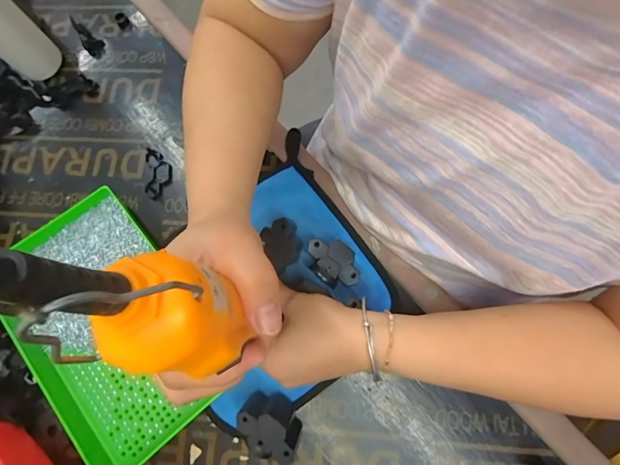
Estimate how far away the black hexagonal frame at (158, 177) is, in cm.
40.8
